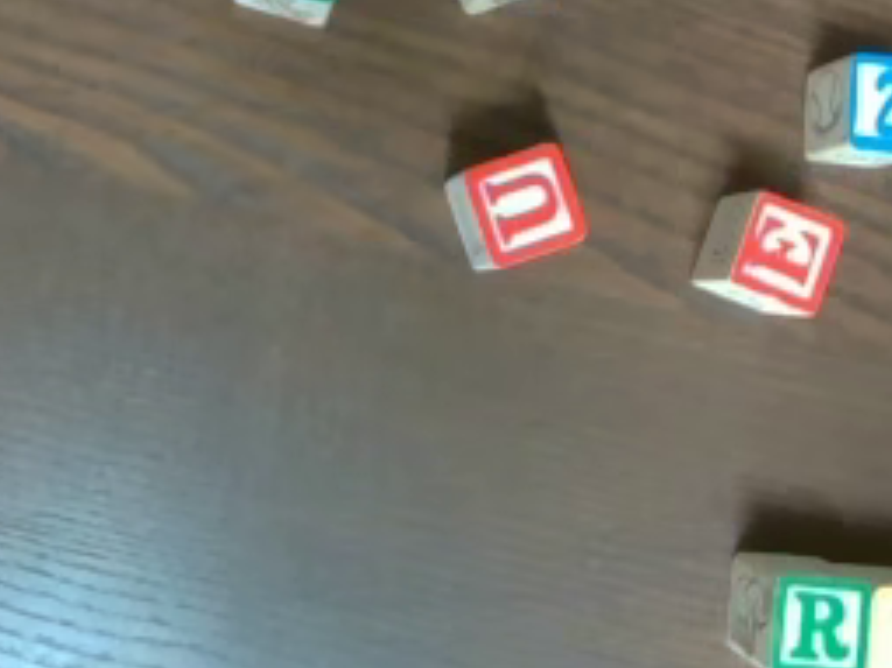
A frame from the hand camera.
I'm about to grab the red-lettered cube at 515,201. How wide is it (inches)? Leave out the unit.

1.4

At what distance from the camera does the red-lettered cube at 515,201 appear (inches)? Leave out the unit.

13.1

